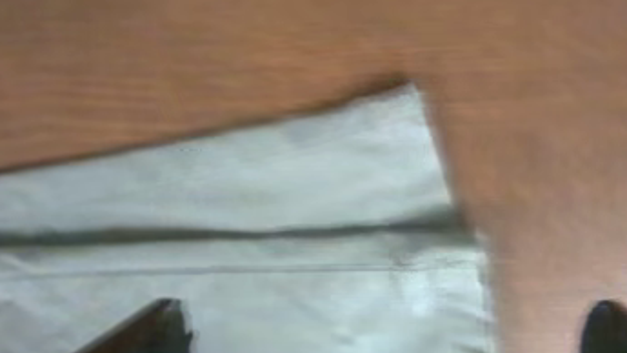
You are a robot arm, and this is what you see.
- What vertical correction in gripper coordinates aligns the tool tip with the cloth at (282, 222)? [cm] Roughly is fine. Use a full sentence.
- The gripper's vertical error to the cloth at (282, 222), expressed in its own frame, is 10 cm down.
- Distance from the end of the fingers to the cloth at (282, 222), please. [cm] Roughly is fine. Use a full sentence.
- Distance from the claw tips to the cloth at (282, 222) is estimated at 20 cm.
